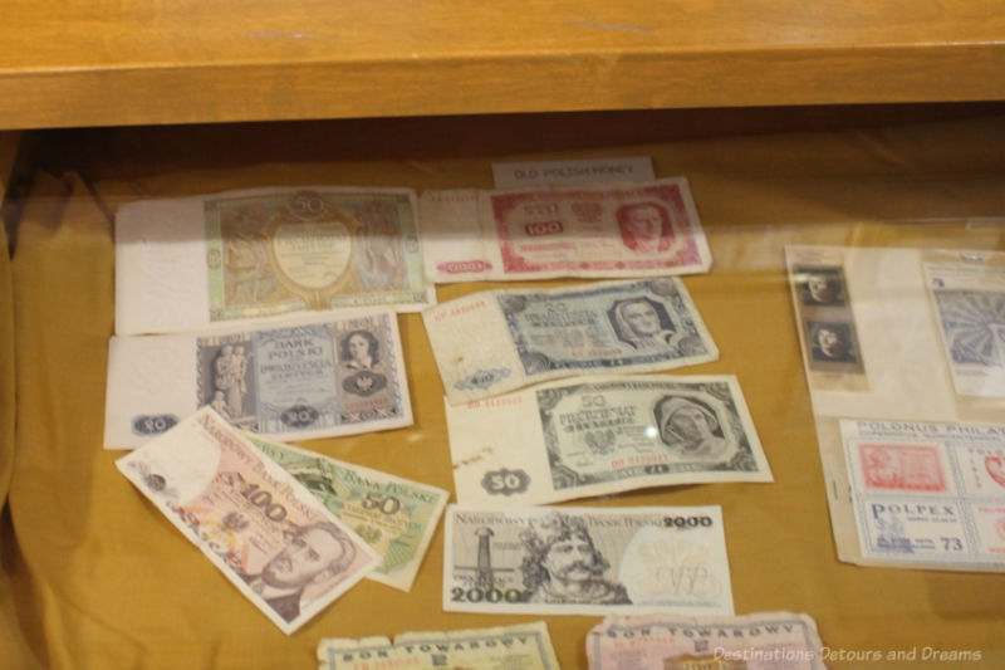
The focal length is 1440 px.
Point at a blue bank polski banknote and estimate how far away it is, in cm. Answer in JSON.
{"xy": [263, 380], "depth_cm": 76.0}
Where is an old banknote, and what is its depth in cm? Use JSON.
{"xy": [602, 438], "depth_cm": 74.5}
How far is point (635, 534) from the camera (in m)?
0.711
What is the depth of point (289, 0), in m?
0.691
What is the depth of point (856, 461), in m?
0.735
